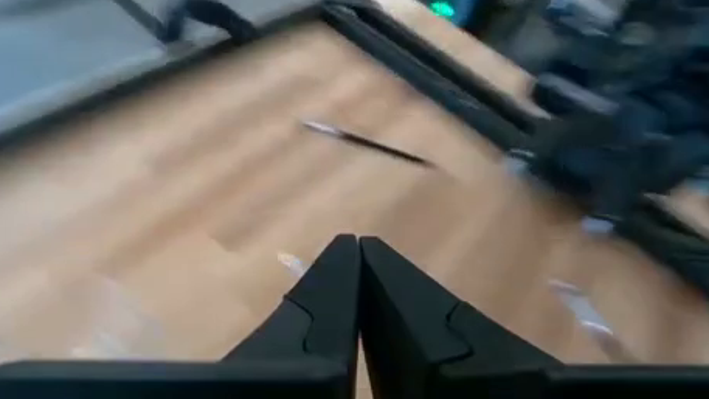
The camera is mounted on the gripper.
Is the surface at (520, 236) more remote from the camera than the surface at (523, 131)? -> no
Give the depth of the surface at (190, 336) relative to the camera. Report lengths in millimetres. Spell it out. -> three hundred fifty-two millimetres
I need the actual distance from the surface at (154, 78) to the surface at (520, 236), not the on-screen one. Report lengths in millimetres. Spell it out. -> four hundred millimetres
Camera distance of the surface at (154, 78)? Report lengths in millimetres. Spell it out. -> four hundred eighty-two millimetres
Next: the surface at (506, 72) or the surface at (241, 152), which is closer to the camera? -> the surface at (241, 152)
